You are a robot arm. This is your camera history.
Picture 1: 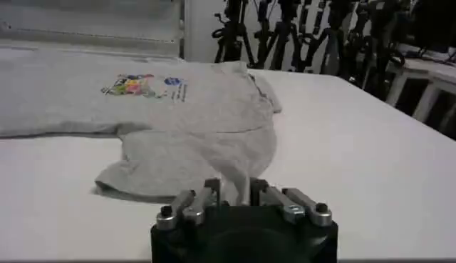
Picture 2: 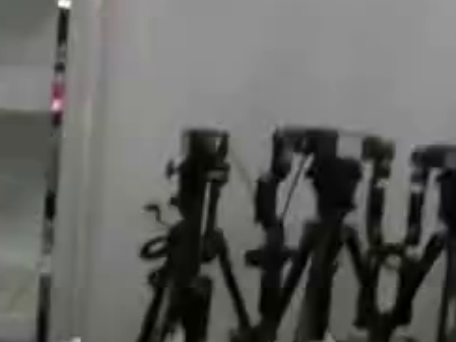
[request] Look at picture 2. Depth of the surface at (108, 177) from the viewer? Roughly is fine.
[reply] 1525 millimeters.
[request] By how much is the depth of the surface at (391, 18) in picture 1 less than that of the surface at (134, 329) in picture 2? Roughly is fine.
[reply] 328 millimeters.
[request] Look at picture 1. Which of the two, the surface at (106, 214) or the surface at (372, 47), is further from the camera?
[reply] The surface at (372, 47).
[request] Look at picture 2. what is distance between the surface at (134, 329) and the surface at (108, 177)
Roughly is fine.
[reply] 383 millimeters.
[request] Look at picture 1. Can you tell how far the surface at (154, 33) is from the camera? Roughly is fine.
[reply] 971 millimeters.
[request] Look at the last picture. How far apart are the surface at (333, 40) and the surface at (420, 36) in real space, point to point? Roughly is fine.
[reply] 246 millimeters.
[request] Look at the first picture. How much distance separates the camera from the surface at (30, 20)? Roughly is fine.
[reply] 880 millimeters.
